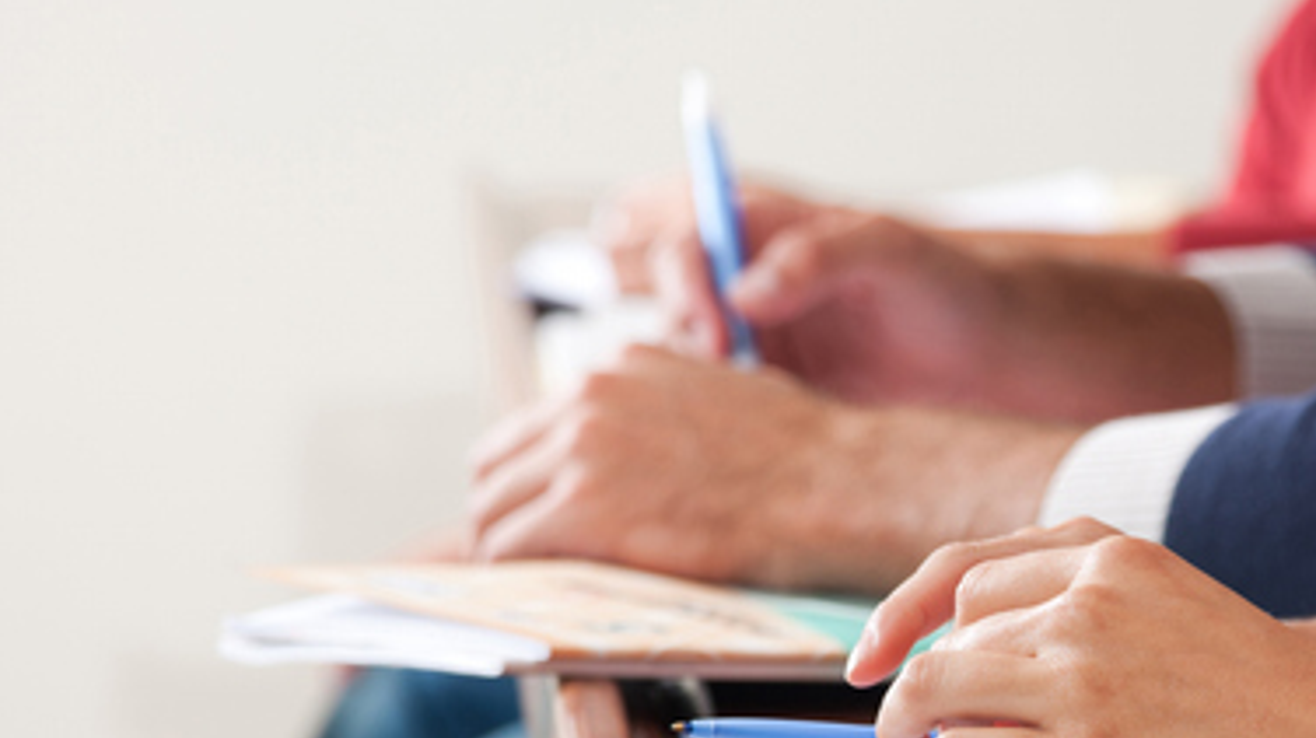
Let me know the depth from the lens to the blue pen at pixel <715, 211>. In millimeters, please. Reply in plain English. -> In this image, the depth of the blue pen at pixel <715, 211> is roughly 1210 millimeters.
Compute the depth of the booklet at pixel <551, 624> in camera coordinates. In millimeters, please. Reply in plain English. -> The distance from the camera to the booklet at pixel <551, 624> is 849 millimeters.
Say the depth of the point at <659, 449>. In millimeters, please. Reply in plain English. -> The distance from the camera to the point at <659, 449> is 992 millimeters.
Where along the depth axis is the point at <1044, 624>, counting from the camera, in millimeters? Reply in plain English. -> The camera is separated from the point at <1044, 624> by 732 millimeters.
